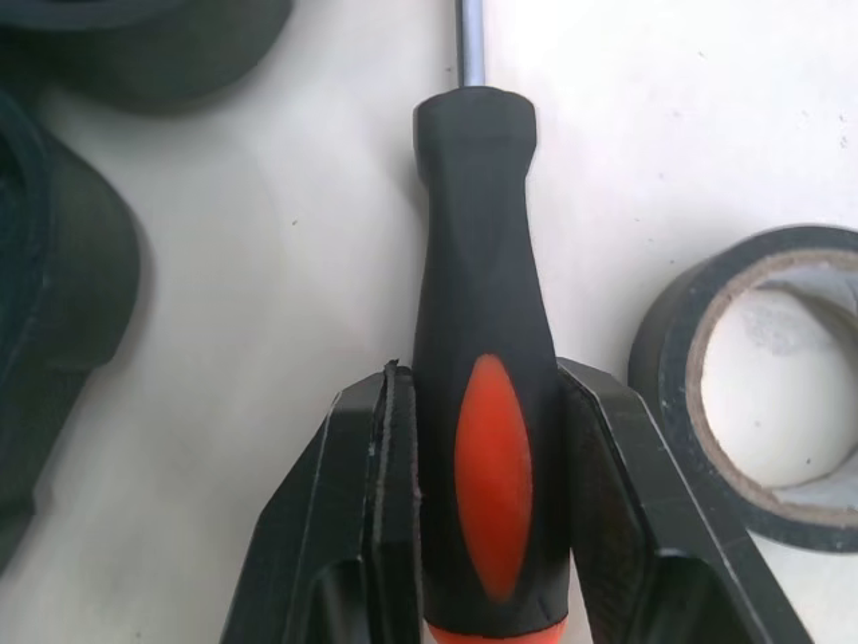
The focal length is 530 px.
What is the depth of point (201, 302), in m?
0.10
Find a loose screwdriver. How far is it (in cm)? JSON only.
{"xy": [481, 444], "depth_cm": 7.7}
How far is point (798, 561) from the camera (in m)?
0.09
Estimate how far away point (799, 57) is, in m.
0.11
